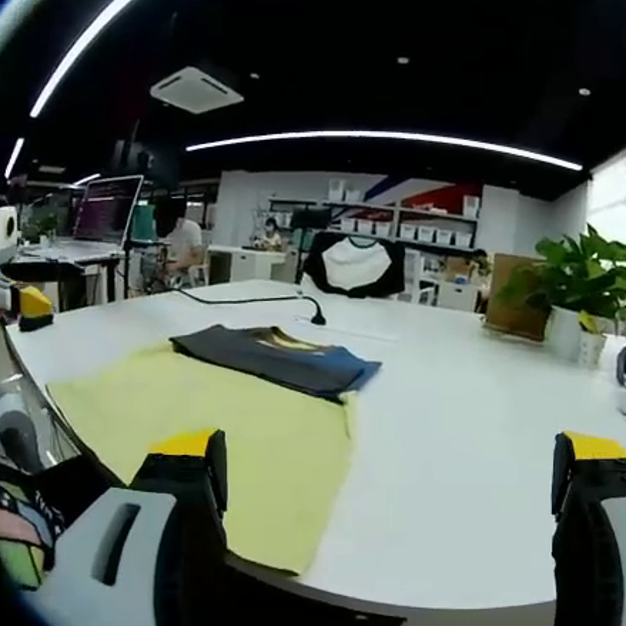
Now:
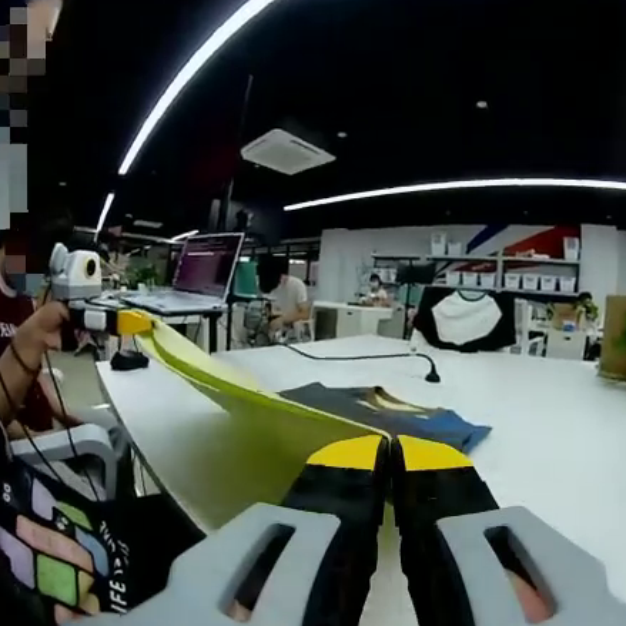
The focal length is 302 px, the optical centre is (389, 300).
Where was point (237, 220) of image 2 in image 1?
[138, 161]
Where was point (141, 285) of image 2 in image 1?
[43, 237]
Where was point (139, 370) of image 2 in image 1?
[45, 328]
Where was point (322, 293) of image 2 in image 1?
[218, 236]
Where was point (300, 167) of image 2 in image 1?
[207, 106]
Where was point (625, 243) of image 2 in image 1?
[526, 208]
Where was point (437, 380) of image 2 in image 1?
[323, 322]
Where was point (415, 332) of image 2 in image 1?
[305, 276]
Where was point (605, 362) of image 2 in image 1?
[490, 315]
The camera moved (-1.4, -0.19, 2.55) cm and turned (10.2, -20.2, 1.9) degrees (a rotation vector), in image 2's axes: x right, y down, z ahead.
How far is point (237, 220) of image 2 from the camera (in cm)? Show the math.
In image 1: (138, 161)
Lens distortion: too large to triangulate
Depth by eye ≈ 199.6 cm
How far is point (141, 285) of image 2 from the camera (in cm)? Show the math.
In image 1: (43, 237)
Lens distortion: too large to triangulate
Depth by eye ≈ 231.0 cm
